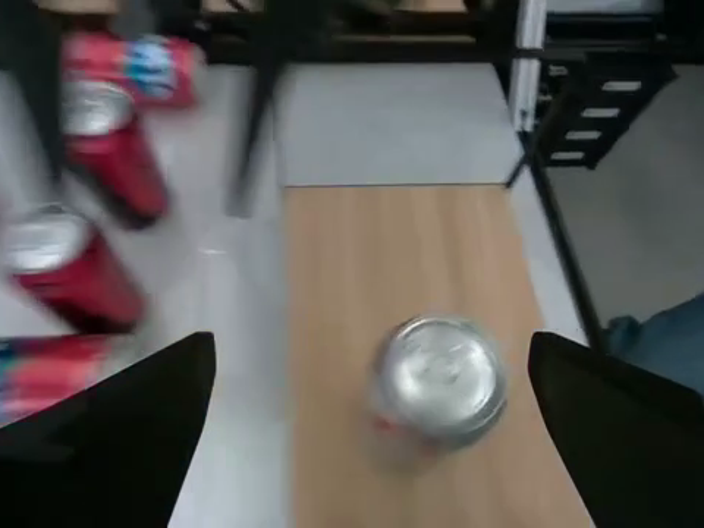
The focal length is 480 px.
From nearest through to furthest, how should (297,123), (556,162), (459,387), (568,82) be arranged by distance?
(459,387)
(297,123)
(568,82)
(556,162)

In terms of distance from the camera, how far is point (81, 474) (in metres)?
0.06

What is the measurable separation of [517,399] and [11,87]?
1.092 ft

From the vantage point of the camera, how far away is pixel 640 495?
76mm

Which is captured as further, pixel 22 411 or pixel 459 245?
pixel 459 245

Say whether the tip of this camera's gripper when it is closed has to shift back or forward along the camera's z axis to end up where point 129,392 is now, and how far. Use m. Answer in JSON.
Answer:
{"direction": "back", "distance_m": 0.039}

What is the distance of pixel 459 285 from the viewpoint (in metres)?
0.38

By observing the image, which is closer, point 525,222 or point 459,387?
point 459,387

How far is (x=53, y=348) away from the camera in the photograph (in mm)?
303

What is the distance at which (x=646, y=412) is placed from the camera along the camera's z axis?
7.4 cm

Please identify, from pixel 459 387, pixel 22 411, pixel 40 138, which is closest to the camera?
pixel 40 138

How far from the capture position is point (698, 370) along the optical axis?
0.54 m

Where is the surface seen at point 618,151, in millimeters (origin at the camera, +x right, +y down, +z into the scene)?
(870, -368, 1605)

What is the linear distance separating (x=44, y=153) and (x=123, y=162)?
0.20 metres

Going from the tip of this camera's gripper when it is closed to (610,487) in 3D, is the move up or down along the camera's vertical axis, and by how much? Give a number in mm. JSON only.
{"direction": "down", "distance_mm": 18}

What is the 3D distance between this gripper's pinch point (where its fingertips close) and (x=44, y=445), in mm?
68

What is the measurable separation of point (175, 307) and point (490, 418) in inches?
10.97

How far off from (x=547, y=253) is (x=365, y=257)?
18.4 cm

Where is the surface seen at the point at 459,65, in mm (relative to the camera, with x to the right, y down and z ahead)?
(126, -234, 567)

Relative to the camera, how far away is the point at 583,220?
145.6 cm

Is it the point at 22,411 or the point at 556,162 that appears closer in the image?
the point at 22,411

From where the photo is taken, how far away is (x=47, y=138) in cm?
15.2

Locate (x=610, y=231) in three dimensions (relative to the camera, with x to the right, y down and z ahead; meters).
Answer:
(0.764, -0.098, 1.448)

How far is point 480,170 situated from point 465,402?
332 millimetres

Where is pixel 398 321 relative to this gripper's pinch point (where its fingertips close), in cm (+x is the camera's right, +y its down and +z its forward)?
(3.0, 2.3, 24.8)

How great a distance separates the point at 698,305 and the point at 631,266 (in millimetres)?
884

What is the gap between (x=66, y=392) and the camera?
0.29 meters
